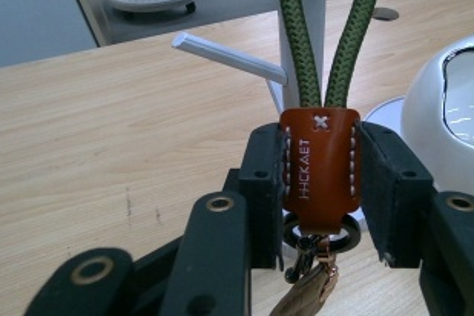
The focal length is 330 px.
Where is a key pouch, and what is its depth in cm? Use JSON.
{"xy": [321, 177], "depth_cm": 9.5}
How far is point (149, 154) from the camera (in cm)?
30.9
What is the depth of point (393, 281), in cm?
22.3
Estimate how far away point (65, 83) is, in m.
0.39
